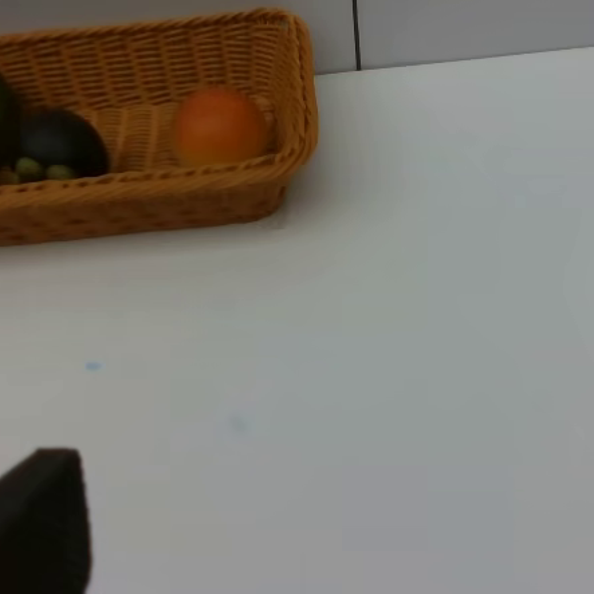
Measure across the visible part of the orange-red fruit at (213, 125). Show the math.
Actual size ≈ 6.2 cm
Opposite edges: (175, 130), (264, 119)
Size in the image = √((264 - 175)² + (130 - 119)²) = 90 px
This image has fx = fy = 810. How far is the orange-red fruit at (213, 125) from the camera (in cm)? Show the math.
Depth = focal length × actual size / size in the image = 810 × 6.2 / 90 = 55.8 cm
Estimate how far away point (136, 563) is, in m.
0.392
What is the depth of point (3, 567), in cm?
9.6
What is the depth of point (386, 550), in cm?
38.6
